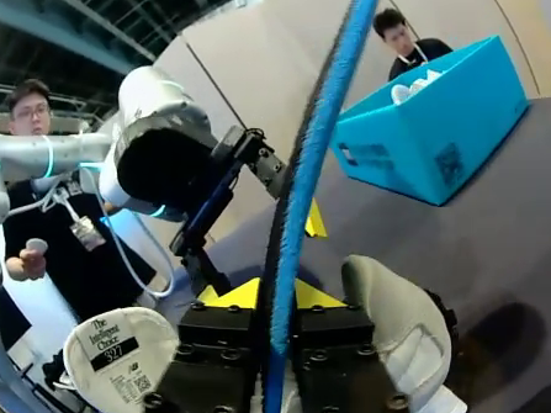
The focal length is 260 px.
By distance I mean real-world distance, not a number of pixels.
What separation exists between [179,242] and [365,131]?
11.87 inches

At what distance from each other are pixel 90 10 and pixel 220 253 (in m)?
5.207

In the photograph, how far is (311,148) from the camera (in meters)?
0.066

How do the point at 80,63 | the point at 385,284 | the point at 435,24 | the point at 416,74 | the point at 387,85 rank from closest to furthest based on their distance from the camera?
the point at 385,284
the point at 416,74
the point at 387,85
the point at 435,24
the point at 80,63

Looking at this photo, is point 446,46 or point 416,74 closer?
point 416,74

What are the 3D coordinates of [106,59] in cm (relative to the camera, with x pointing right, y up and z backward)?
(-387.7, 322.7, -427.2)

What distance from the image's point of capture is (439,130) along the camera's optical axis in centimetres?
26.1

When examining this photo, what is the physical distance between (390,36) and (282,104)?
31.90 inches

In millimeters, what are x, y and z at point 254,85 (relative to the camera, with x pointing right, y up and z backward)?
(-135, 766, -1524)

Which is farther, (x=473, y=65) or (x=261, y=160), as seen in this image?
(x=473, y=65)

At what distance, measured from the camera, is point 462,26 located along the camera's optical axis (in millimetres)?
1132

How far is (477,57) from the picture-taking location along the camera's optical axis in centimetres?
24.4

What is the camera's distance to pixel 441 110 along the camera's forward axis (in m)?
0.255

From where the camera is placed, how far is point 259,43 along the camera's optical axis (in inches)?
58.82

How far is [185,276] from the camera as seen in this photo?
73.9 cm

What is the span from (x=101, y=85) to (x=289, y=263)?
23.769ft

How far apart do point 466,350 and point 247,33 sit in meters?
1.868

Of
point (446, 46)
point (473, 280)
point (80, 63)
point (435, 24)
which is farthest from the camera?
point (80, 63)

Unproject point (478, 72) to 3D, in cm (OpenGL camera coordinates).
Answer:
(29.3, 18.4, -24.9)

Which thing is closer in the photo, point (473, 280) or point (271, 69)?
point (473, 280)

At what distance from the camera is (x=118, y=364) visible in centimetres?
11.1

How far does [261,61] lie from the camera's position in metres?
1.514

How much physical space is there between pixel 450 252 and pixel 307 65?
1.711 metres
